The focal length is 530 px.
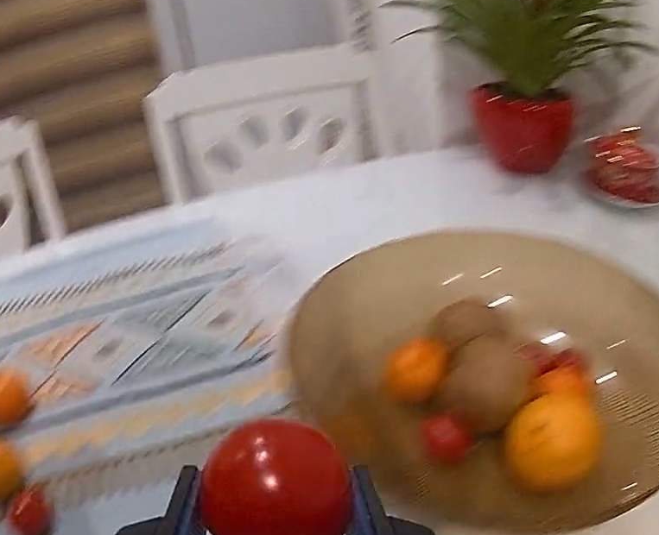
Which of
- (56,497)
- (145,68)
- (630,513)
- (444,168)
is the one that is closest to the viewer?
(630,513)

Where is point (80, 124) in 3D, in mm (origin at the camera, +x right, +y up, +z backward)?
(-877, 547, -1740)

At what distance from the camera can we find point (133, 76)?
1.73 meters

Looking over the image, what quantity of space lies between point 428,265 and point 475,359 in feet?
0.37

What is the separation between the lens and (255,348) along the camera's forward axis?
1.336 ft

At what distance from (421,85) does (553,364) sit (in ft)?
2.00

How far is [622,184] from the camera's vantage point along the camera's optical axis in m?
0.59

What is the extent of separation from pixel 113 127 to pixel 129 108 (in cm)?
9.2

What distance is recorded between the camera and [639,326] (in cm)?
33.9

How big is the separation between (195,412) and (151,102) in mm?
565

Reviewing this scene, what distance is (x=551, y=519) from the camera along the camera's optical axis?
256 millimetres

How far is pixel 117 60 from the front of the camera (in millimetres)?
1688

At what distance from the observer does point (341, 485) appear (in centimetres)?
10.3

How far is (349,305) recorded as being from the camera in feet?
1.27

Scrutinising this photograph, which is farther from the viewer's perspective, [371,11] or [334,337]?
[371,11]

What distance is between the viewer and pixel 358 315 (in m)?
0.39

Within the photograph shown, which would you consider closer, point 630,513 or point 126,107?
point 630,513

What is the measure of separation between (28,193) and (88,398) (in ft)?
1.91

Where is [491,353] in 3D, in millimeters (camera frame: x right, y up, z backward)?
(102, -51, -319)

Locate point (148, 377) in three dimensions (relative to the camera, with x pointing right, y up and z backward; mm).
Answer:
(-140, -83, -388)

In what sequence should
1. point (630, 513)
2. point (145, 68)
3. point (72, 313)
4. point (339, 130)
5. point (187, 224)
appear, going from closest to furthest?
point (630, 513)
point (72, 313)
point (187, 224)
point (339, 130)
point (145, 68)

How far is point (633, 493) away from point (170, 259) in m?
0.49
